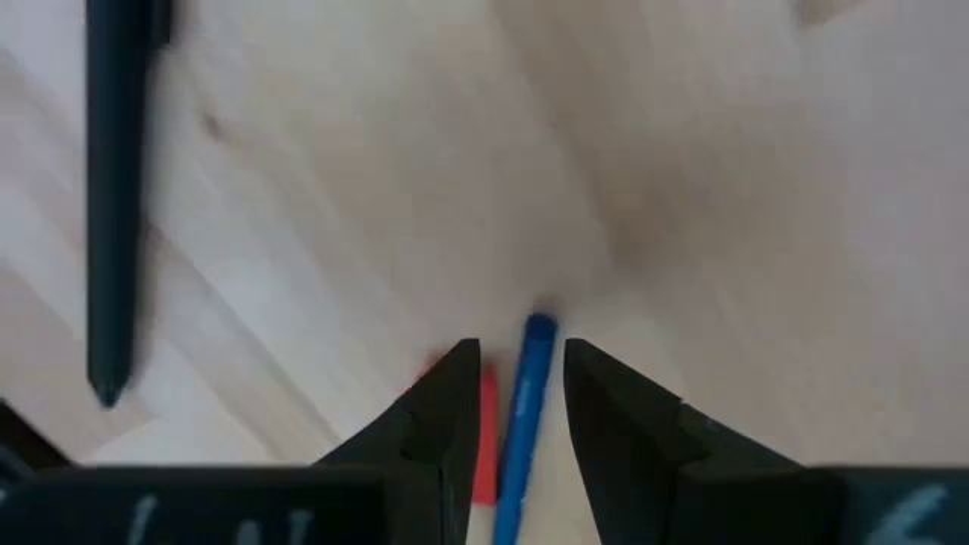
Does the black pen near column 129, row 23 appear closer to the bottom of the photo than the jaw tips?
no
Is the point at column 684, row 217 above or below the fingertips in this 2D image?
above
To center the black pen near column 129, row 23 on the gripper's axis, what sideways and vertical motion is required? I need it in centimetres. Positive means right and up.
[-8.1, 6.8]
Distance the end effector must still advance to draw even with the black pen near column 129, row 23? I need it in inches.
0.4
